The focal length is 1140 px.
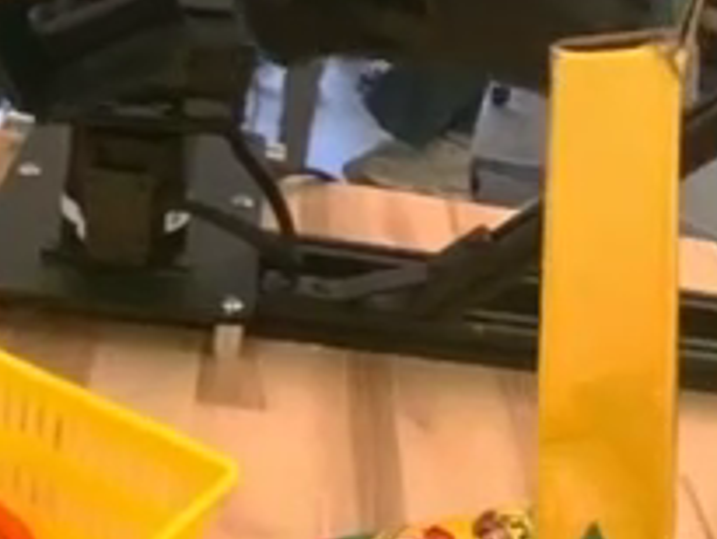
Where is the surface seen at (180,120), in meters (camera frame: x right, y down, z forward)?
(-0.073, -0.061, 0.500)

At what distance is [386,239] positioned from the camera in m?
0.641

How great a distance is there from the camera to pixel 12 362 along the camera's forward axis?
1.291 feet

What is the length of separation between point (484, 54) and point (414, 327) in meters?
0.388

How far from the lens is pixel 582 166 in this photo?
3.42 inches

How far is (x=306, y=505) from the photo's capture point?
0.439 metres

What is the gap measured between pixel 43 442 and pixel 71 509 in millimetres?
25

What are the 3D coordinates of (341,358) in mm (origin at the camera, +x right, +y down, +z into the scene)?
(-7, 43, 536)

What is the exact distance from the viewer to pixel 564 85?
8.8 cm

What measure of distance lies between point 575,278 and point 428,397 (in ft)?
1.438

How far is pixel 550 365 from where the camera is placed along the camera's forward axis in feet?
0.280

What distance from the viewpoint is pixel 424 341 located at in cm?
54.6

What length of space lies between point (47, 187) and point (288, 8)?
1.361 ft

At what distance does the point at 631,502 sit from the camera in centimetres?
8.1

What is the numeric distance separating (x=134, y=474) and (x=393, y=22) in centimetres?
23.8

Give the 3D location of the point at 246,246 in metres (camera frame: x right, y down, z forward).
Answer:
(-0.052, -0.009, 0.558)

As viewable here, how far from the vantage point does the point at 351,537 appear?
40.0 centimetres
